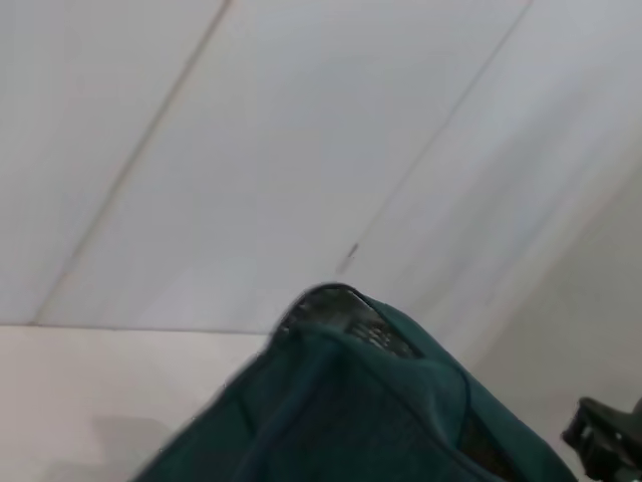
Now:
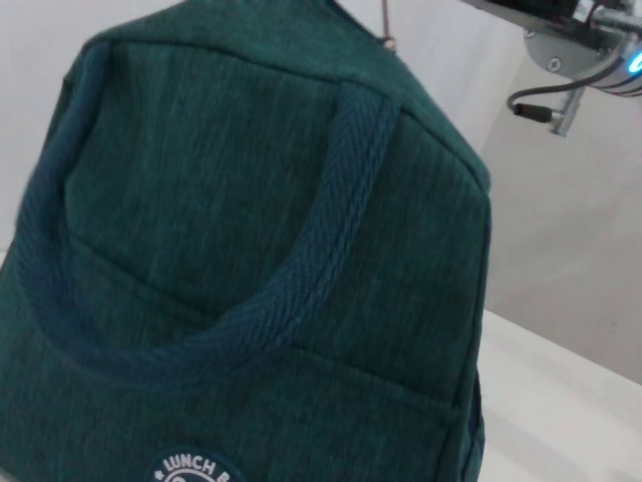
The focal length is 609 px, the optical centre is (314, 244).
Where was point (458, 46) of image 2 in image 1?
[529, 213]
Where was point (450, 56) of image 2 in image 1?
[519, 221]
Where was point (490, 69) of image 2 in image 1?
[553, 233]
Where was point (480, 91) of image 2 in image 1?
[540, 250]
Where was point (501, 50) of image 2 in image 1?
[567, 219]
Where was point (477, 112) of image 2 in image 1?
[533, 267]
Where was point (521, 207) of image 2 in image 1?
[553, 361]
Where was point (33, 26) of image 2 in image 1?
[206, 182]
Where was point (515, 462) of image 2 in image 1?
out of view
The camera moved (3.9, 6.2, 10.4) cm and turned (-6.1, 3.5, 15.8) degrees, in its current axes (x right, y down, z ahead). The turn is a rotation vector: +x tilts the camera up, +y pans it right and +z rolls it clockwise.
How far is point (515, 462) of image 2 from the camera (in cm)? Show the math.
In image 1: out of view, so can't triangulate
Depth ≈ 44.6 cm
